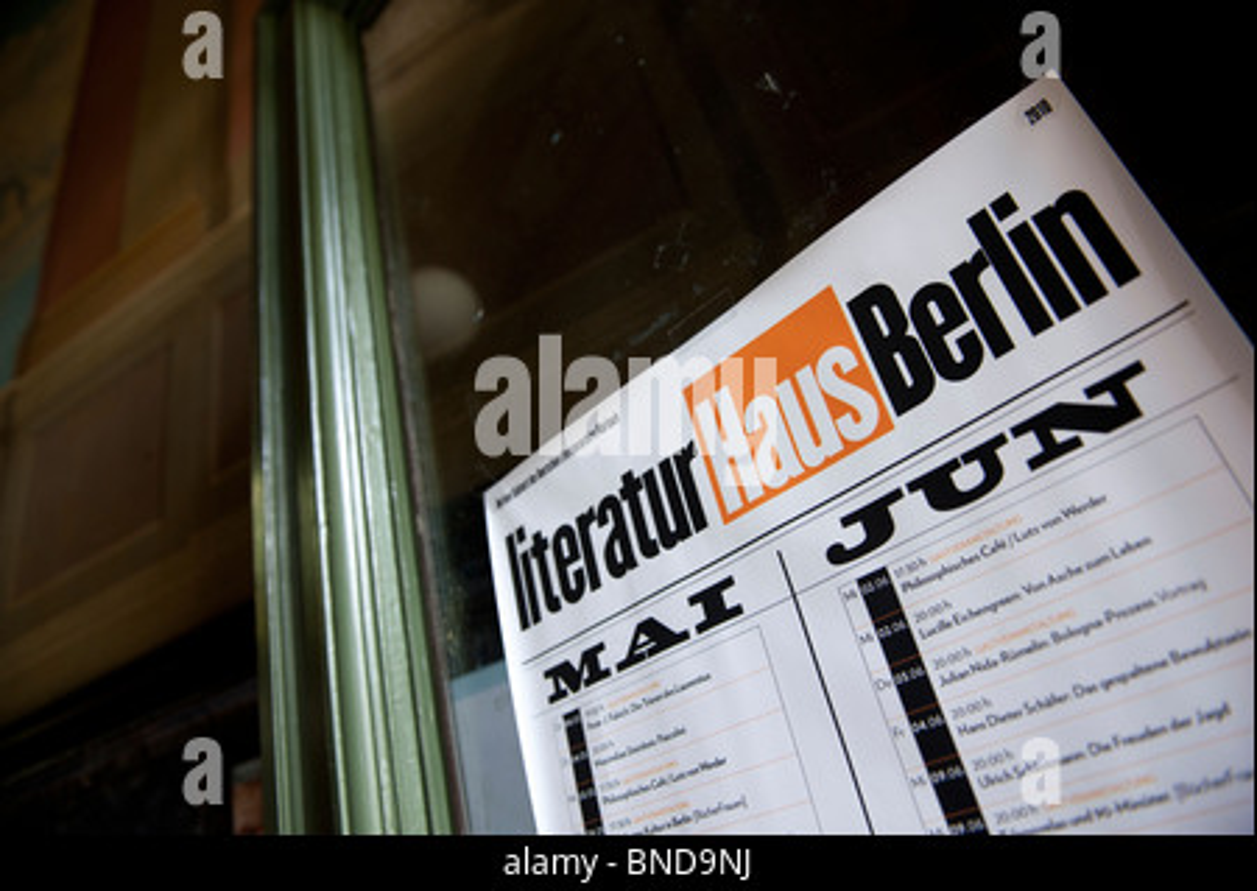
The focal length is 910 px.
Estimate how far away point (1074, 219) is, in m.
0.42
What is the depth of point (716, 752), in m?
0.50
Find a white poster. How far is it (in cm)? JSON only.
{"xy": [912, 532], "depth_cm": 44.8}
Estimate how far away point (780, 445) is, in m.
0.51
